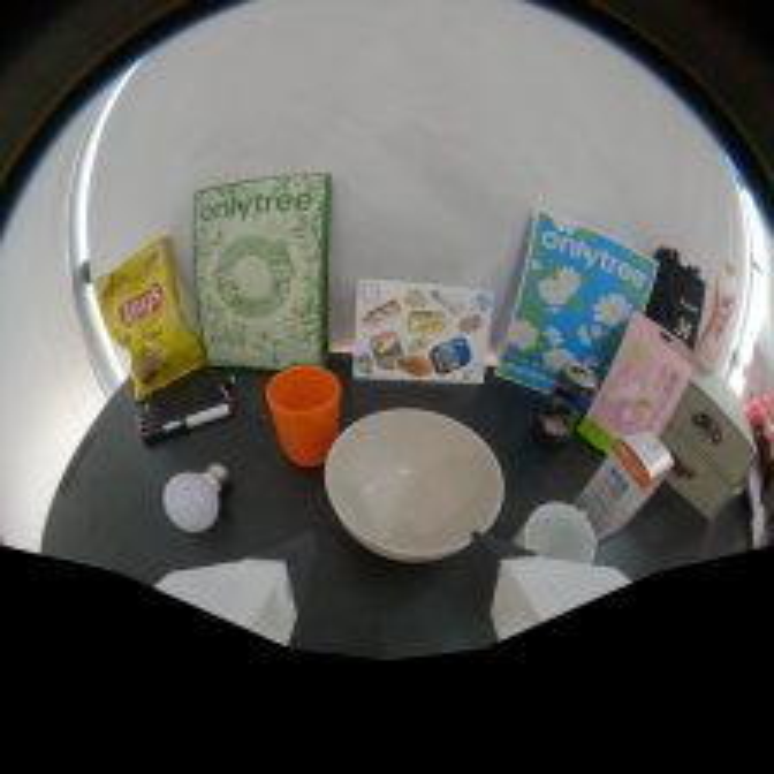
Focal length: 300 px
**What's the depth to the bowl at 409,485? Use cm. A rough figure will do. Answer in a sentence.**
Measured from the camera, the bowl at 409,485 is 30 cm away.

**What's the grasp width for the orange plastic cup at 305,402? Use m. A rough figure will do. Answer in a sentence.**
The orange plastic cup at 305,402 measures 0.06 m across.

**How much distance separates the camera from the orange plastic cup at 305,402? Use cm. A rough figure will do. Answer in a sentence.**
The estimated depth of the orange plastic cup at 305,402 from the camera is 34 cm.

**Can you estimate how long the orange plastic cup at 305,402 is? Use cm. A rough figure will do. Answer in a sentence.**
End to end, the orange plastic cup at 305,402 spans about 10 cm.

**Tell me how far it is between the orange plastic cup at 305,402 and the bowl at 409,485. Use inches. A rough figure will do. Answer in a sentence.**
The real-world distance between the orange plastic cup at 305,402 and the bowl at 409,485 is approximately 6 in.

